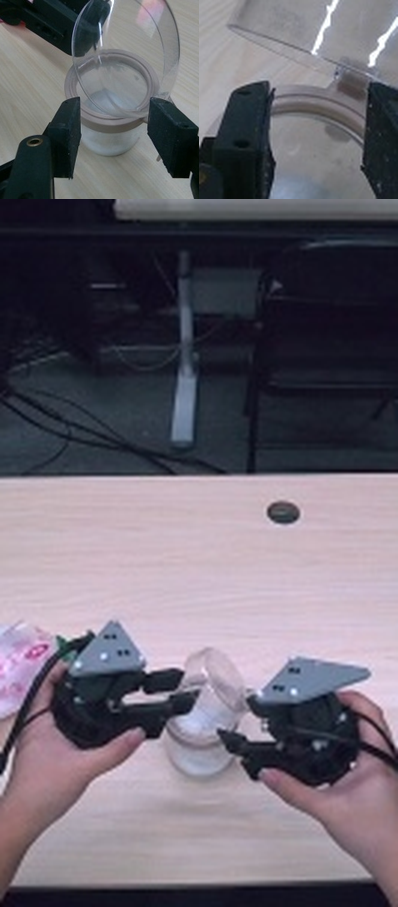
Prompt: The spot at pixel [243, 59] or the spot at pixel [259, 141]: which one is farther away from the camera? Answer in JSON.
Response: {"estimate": "spot at pixel [243, 59]"}

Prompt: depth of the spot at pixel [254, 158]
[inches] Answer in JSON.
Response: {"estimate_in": 3.1}

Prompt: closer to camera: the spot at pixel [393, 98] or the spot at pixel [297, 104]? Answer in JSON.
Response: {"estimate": "spot at pixel [393, 98]"}

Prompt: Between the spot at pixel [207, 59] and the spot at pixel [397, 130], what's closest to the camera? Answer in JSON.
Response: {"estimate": "spot at pixel [397, 130]"}

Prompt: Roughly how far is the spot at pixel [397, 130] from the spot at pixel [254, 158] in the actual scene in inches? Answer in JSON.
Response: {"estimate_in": 1.2}

